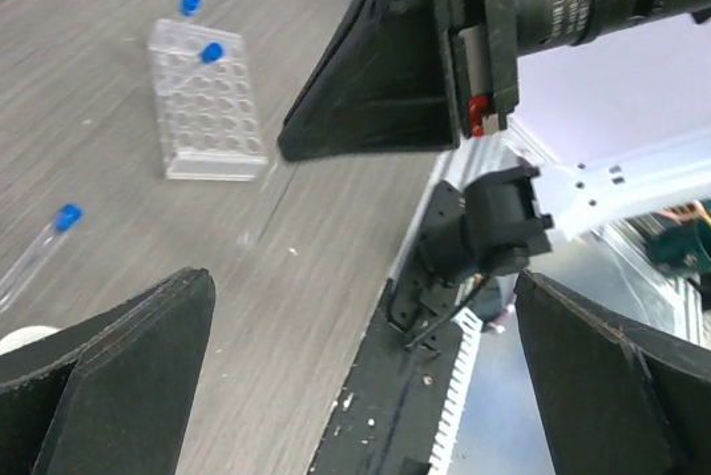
Q1. What forward distance along the tool axis separates the fingertips from the blue cap at (69, 214)? A rough figure will do.
A1. 15 cm

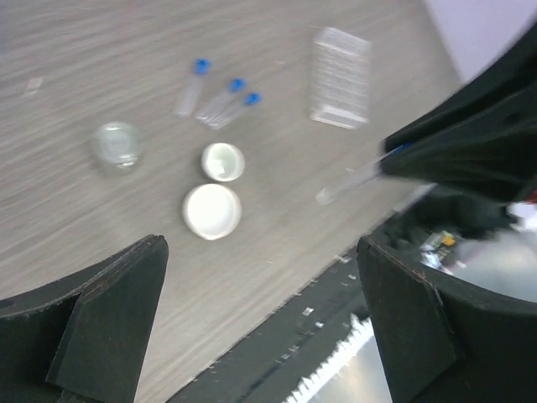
Q2. What forward distance along the tool axis separates the fingertips from the blue cap at (237, 84)? A rough figure will do.
A2. 32 cm

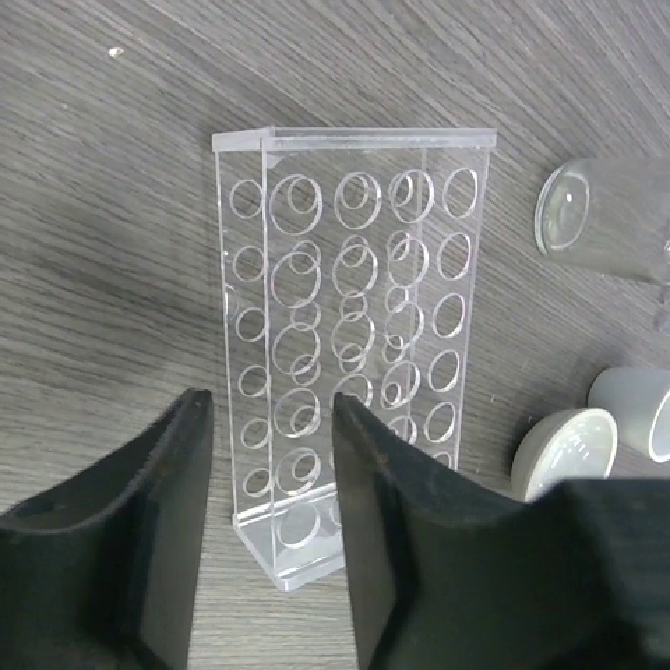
Q3. What forward distance along the tool axis separates the fingertips from the small white round dish at (571, 445)? A rough figure will do.
A3. 4 cm

